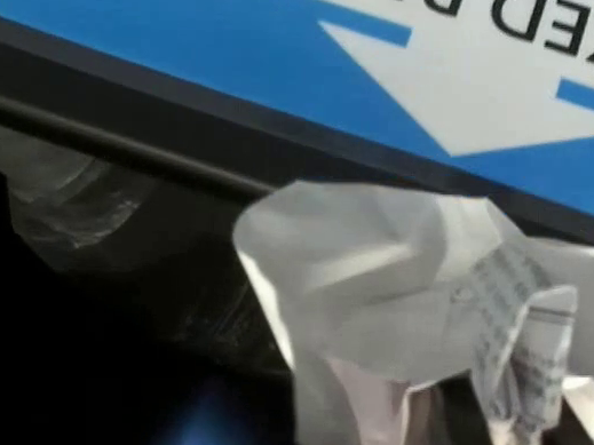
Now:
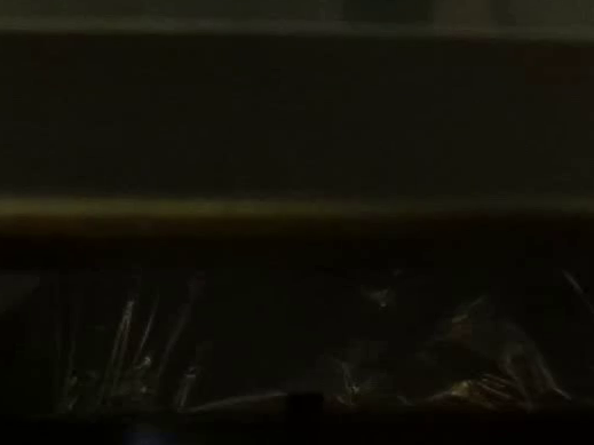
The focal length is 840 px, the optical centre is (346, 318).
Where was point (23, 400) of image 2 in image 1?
[154, 322]
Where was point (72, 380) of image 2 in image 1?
[190, 320]
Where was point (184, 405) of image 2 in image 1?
[260, 365]
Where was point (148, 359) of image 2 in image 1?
[246, 324]
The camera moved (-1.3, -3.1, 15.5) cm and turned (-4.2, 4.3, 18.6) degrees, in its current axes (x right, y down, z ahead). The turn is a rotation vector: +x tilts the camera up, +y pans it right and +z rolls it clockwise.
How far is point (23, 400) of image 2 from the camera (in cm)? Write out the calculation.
Same point in image 1: (154, 322)
Lens distortion: small
Corrected for the turn = (154, 322) rotated by (4.2, -4.3, -18.6) degrees = (89, 333)
Disparity in y = 333 - 400 = -67 px
Pixels from centre = 333 - 318 = 15 px
Depth = (focal length * move down - pixels from centre * move ahead) / disparity = (840 * (-3.1) - 15 * 15.5) / (-67) = (-2604 - 232.5) / (-67) = -2836.5 / (-67) = 42.3 cm
